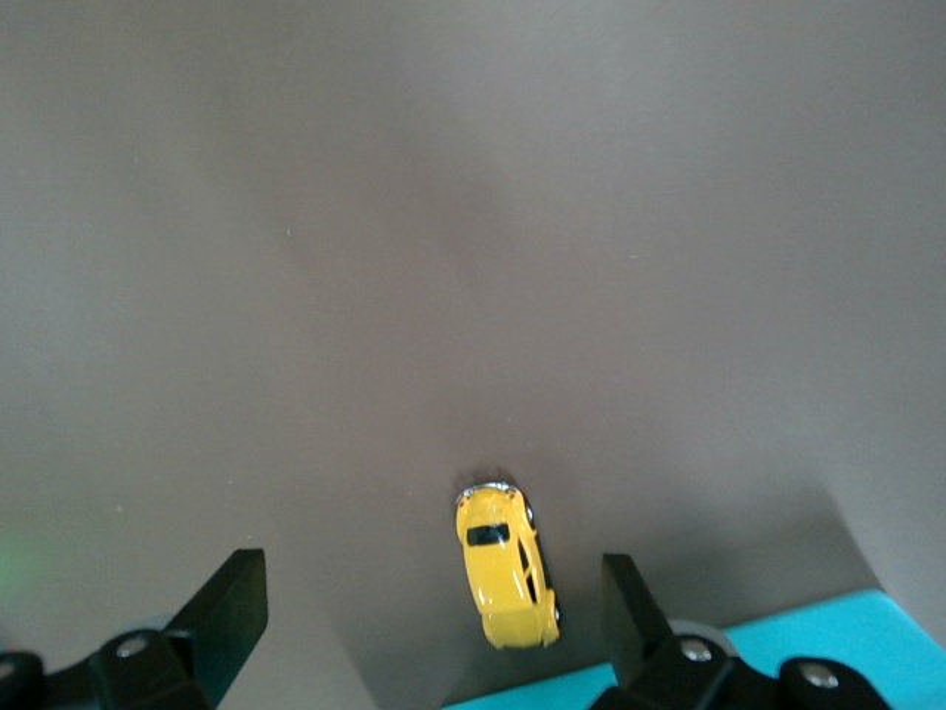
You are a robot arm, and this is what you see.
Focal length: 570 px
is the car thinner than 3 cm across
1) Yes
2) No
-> 2) No
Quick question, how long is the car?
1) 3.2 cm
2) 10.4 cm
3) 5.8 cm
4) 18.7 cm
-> 2) 10.4 cm
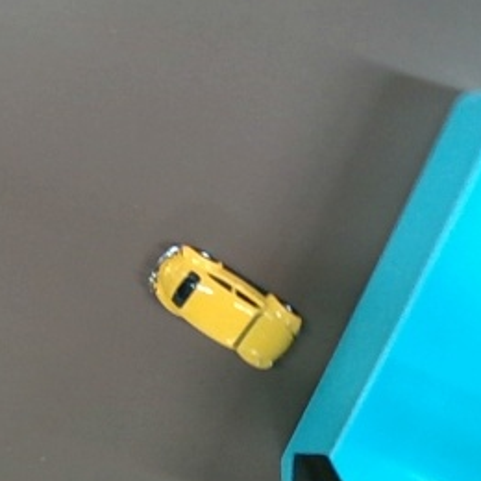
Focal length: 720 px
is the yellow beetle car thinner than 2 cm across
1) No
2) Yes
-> 1) No
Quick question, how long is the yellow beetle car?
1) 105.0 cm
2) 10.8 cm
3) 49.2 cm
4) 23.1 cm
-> 2) 10.8 cm
